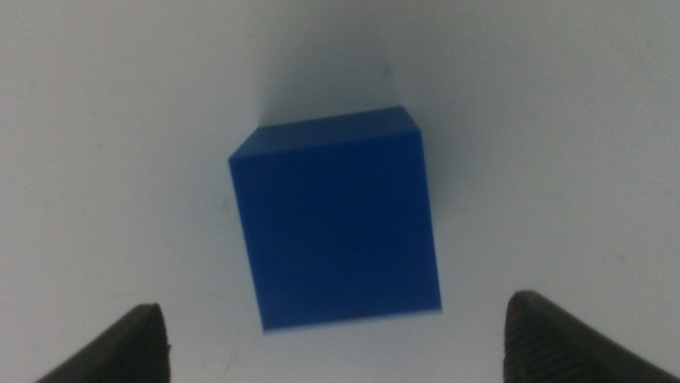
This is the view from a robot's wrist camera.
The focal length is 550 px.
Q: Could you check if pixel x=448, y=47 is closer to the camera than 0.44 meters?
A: yes
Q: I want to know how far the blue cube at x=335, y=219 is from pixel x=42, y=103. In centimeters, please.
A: about 11.8 centimeters
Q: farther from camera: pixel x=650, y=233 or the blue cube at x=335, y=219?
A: pixel x=650, y=233
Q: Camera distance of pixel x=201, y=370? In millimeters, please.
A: about 215 millimeters
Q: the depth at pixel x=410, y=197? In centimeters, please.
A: about 14.4 centimeters
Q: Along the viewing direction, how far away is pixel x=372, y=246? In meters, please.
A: about 0.146 meters
